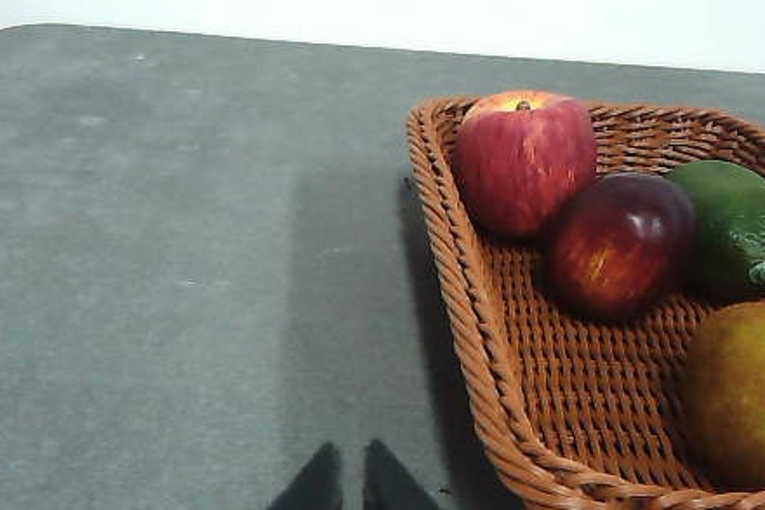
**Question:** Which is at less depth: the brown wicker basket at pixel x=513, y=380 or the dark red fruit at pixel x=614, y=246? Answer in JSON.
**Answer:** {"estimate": "brown wicker basket"}

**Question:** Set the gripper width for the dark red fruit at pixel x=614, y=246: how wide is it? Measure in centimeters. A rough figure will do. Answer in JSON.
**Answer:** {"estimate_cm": 6}

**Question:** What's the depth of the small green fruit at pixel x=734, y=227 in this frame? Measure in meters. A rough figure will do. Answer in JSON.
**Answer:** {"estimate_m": 0.34}

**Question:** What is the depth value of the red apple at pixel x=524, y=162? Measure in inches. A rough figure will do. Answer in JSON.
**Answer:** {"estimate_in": 14}

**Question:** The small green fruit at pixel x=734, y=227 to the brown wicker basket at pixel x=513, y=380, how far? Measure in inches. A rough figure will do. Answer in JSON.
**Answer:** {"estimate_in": 7}

